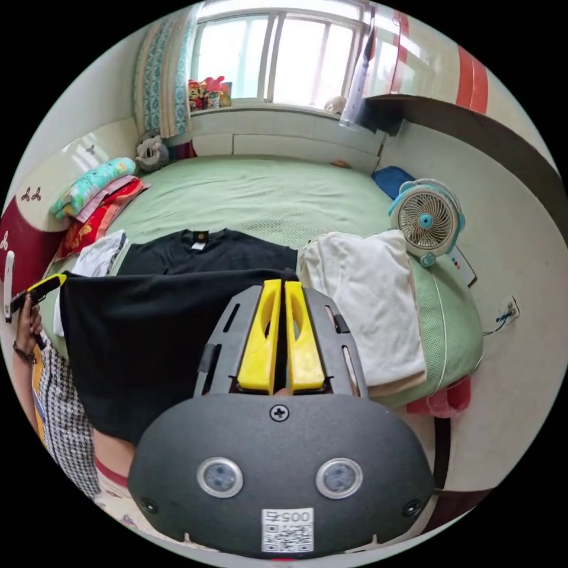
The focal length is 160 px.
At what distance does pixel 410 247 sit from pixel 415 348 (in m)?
0.395

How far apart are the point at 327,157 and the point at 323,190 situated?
0.716m

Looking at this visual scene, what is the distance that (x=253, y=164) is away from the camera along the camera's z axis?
889 millimetres

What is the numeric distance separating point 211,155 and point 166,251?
1.172 meters

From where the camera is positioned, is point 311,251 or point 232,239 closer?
point 311,251

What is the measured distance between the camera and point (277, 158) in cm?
101.4

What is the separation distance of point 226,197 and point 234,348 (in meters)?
0.674

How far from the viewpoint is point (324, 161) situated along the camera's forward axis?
3.633ft

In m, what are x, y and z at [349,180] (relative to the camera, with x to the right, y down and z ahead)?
(0.403, -0.665, 0.872)

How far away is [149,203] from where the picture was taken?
0.561 m

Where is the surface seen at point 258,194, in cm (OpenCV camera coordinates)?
(-11.5, -38.5, 62.4)

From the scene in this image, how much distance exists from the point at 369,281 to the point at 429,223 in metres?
0.388

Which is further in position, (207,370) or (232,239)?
(232,239)

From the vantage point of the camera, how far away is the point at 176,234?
42.4 cm

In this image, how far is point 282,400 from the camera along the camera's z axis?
0.049m

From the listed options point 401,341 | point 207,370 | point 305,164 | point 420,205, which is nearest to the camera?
point 207,370

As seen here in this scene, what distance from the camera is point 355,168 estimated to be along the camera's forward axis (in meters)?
1.134

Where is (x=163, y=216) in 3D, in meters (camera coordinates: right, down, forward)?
(-0.461, -0.265, 0.490)

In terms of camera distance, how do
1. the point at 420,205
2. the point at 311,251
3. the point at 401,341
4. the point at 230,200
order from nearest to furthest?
the point at 401,341, the point at 311,251, the point at 420,205, the point at 230,200

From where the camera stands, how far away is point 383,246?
0.989 feet

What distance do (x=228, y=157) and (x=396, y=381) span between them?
4.942 ft

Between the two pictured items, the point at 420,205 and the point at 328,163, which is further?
the point at 328,163

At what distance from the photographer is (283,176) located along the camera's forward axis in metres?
0.786
